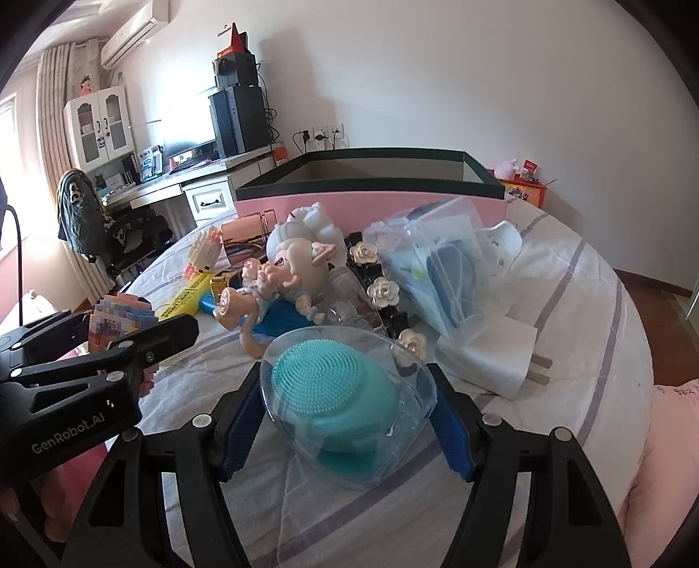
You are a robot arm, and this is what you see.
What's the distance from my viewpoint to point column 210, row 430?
6.7 cm.
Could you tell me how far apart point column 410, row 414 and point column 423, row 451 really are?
2.9 cm.
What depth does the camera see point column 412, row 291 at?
12.2 cm.
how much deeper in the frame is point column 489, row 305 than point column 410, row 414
2.6 cm.
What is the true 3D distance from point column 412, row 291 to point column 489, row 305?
3.7 cm.
